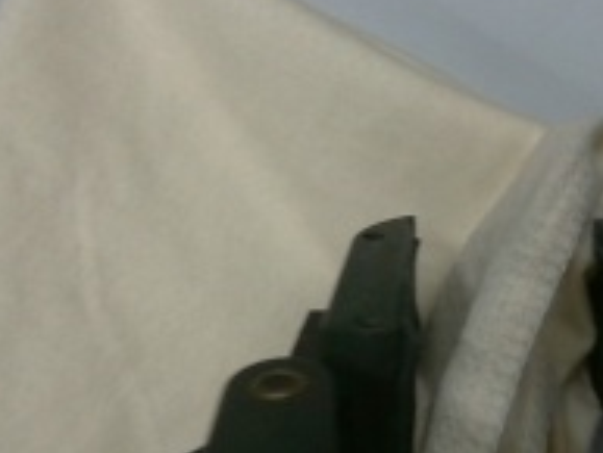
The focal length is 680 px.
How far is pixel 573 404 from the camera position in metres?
0.085

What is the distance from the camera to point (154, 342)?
0.356 ft

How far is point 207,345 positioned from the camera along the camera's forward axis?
10.6 cm

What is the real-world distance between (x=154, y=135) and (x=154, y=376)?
4.4cm

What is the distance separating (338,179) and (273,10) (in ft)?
0.132

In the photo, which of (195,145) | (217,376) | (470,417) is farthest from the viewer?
(195,145)

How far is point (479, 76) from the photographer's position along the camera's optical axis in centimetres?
12.7

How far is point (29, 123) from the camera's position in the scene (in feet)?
0.446

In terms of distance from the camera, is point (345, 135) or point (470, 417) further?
point (345, 135)

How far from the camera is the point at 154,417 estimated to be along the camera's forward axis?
0.103 metres

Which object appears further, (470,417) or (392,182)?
(392,182)

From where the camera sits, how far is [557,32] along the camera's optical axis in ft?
0.415

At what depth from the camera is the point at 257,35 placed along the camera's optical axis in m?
0.129

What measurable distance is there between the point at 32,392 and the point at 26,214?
0.032 meters

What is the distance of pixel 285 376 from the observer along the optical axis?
71 millimetres

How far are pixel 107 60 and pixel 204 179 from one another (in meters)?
0.036

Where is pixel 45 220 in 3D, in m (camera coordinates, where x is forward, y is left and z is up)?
(0.125, 0.042, 0.001)

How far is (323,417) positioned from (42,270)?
0.234 ft

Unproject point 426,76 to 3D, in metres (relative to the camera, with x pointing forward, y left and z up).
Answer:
(0.120, -0.023, 0.027)

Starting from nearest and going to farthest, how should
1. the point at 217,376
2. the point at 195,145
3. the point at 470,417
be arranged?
1. the point at 470,417
2. the point at 217,376
3. the point at 195,145

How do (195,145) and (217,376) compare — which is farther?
(195,145)

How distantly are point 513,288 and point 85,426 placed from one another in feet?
0.215

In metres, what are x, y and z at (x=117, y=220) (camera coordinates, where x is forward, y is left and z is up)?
(0.121, 0.030, 0.001)
